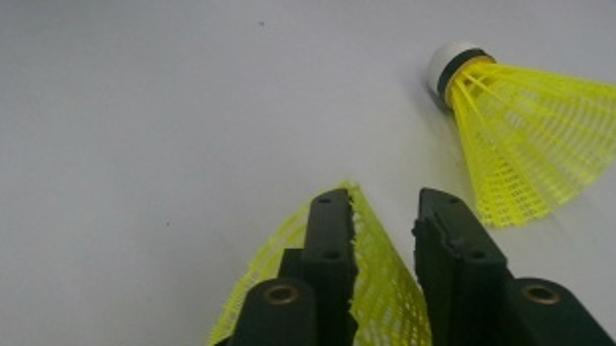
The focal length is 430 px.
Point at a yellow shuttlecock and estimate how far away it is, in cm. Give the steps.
Position in the image: (527, 172)
Opposite edges: (495, 226), (538, 73)
Size in the image = √((538 − 495)² + (226 − 73)²) = 159 px
Actual size ≈ 6.0 cm
Depth = focal length × actual size / size in the image = 430 × 6.0 / 159 = 16.2 cm
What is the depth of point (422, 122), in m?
0.189
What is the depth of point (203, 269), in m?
0.128
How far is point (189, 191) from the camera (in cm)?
14.0
